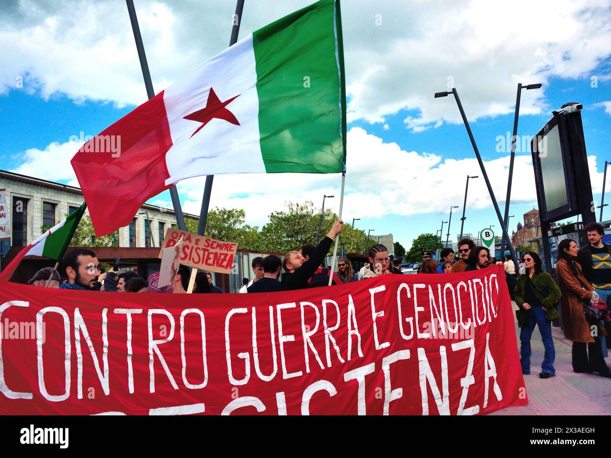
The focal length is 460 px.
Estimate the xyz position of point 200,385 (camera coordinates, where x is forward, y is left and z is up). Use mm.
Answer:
(3478, 789, -1172)

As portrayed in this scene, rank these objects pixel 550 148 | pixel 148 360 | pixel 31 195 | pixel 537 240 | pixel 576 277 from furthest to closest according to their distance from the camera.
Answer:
pixel 31 195 > pixel 537 240 > pixel 550 148 > pixel 576 277 > pixel 148 360

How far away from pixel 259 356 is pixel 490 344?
256 cm

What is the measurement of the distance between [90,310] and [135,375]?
600mm

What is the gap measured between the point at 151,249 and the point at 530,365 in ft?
78.5

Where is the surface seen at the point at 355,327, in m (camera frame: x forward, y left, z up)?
(3.98, -0.43, -0.85)

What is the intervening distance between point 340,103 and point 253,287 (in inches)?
78.7

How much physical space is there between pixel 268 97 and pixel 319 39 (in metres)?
0.79

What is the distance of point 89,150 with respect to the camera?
4.35 m

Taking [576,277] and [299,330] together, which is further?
[576,277]

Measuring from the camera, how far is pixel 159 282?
4361 millimetres

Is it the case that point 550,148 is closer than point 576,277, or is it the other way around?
point 576,277

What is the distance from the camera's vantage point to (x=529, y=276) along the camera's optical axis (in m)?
6.60

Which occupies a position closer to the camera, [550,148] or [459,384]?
[459,384]

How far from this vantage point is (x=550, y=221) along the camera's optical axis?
29.9 feet

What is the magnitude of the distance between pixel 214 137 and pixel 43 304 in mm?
2095

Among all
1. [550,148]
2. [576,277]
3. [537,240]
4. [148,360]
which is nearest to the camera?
[148,360]

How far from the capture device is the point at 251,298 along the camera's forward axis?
3.76 m

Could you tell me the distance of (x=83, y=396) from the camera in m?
3.34

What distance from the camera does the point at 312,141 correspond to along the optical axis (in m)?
4.52

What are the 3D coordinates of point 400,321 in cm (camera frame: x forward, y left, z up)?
(426, -88, -85)
